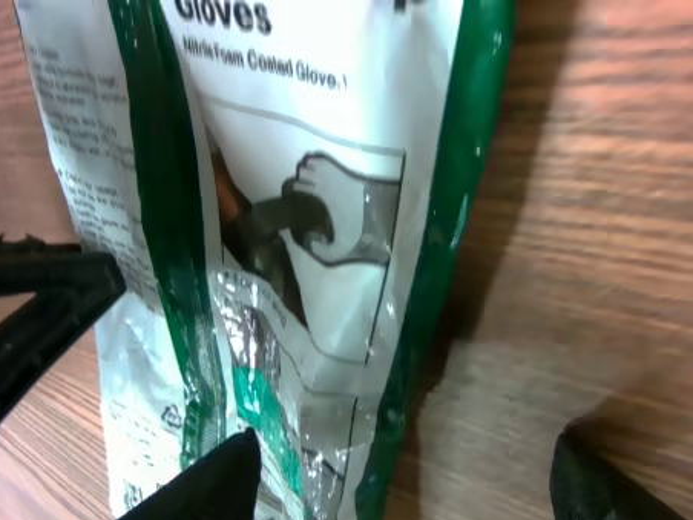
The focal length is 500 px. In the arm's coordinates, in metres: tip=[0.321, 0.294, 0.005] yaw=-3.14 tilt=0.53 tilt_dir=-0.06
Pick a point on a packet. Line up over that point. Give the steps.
Packet: pixel (269, 128)
Where the gripper would land: (445, 409)
Error right in the picture ≈ -0.027 m
Error up in the picture ≈ 0.059 m
Picture right, in the arm's axes = (cos(yaw), sin(yaw)) = (cos(-3.14), sin(-3.14)) = (-1.000, -0.002)
Picture up, in the arm's axes = (-sin(yaw), cos(yaw)) = (0.002, -1.000)
Move = error right × picture right + error up × picture up = -0.027 × (-1.000, -0.002) + 0.059 × (0.002, -1.000) = (0.027, -0.059) m
Target = tip + move = (0.321, 0.294) + (0.027, -0.059) = (0.348, 0.235) m
Length of the move = √(0.027² + (-0.059)²) = 0.065 m
Lined up before moving (within 0.02 m)? 0.065 ≥ 0.02, so no
